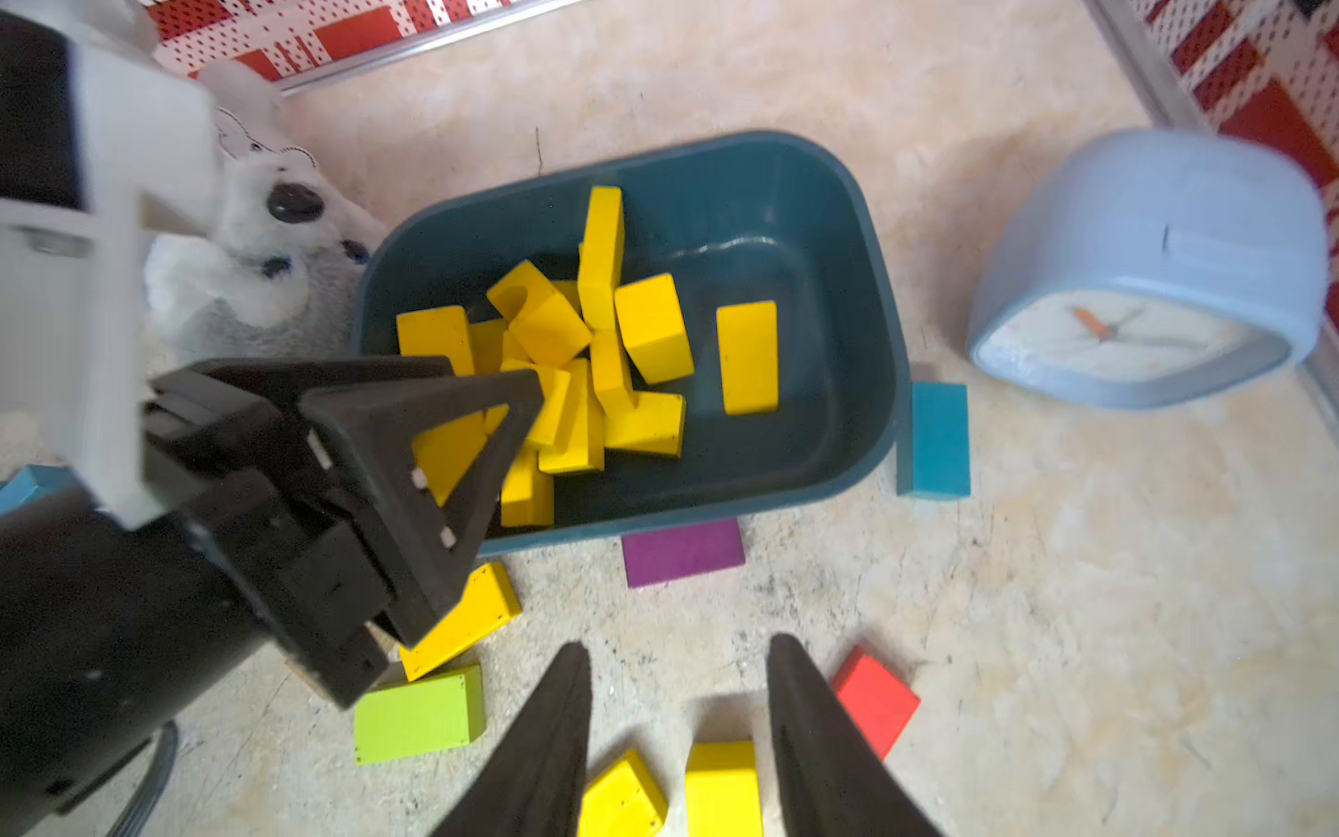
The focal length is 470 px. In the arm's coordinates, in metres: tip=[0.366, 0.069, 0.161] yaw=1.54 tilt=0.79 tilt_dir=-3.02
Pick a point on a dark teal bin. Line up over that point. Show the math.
Dark teal bin: pixel (746, 216)
Going straight down, the gripper lands at: (720, 619)
Gap right in the picture ≈ 0.022 m
Gap up in the picture ≈ 0.199 m
Picture right, in the arm's axes = (cos(yaw), sin(yaw)) = (cos(1.54), sin(1.54)) = (0.031, 1.000)
Picture up, in the arm's axes = (-sin(yaw), cos(yaw)) = (-1.000, 0.031)
Move = gap right × picture right + gap up × picture up = 0.022 × (0.031, 1.000) + 0.199 × (-1.000, 0.031) = (-0.198, 0.028) m
Target = tip + move = (0.366, 0.069) + (-0.198, 0.028) = (0.168, 0.097) m
Distance to move = √((-0.198)² + 0.028²) = 0.200 m
Lined up before the move (within 0.02 m)? 0.200 ≥ 0.02, so no
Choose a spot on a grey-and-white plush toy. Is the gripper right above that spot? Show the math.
Grey-and-white plush toy: pixel (253, 291)
Going straight down, the gripper lands at: (720, 619)
Gap right in the picture ≈ -0.206 m
Gap up in the picture ≈ 0.134 m
Picture right, in the arm's axes = (cos(yaw), sin(yaw)) = (cos(1.54), sin(1.54)) = (0.031, 1.000)
Picture up, in the arm's axes = (-sin(yaw), cos(yaw)) = (-1.000, 0.031)
Move = gap right × picture right + gap up × picture up = -0.206 × (0.031, 1.000) + 0.134 × (-1.000, 0.031) = (-0.140, -0.202) m
Target = tip + move = (0.366, 0.069) + (-0.140, -0.202) = (0.226, -0.133) m
Distance to move = √((-0.140)² + (-0.202)²) = 0.246 m
Lined up (within 0.02 m)? 0.246 ≥ 0.02, so no
